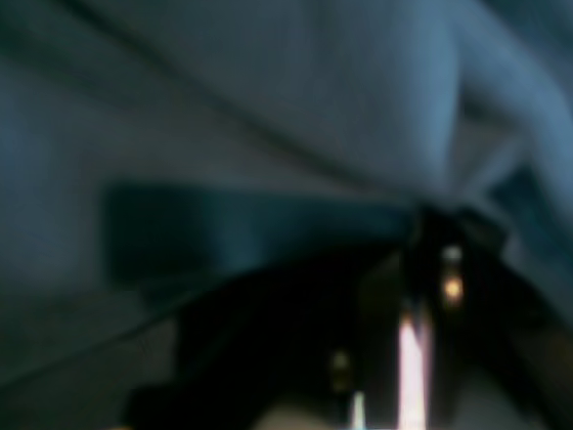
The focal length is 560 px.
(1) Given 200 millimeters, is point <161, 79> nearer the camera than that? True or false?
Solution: true
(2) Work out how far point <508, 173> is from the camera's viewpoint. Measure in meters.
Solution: 0.117 meters
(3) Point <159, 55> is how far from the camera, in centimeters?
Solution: 11.2 centimeters
